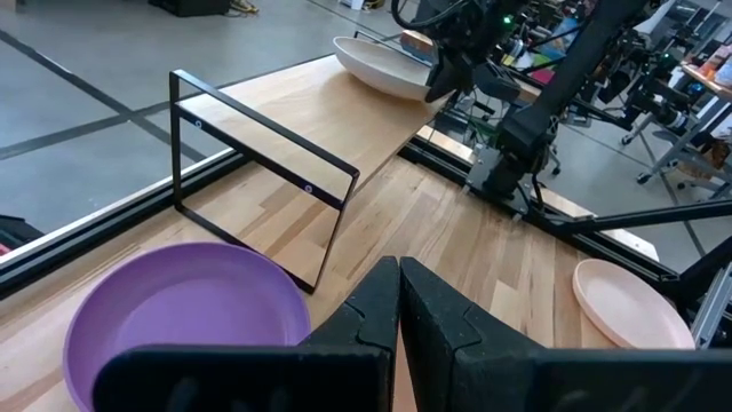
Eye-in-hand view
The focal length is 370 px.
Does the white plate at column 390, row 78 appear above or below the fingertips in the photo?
In the photo, the white plate at column 390, row 78 is above the fingertips.
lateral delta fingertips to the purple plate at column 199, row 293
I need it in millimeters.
That's 182 millimeters to the left.
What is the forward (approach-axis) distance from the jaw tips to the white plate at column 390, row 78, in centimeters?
Close to 41 centimeters.
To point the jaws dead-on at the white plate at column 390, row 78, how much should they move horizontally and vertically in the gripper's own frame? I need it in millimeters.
Go 17 millimeters to the right and 51 millimeters up.
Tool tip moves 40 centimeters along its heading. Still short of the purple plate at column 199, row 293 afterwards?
no
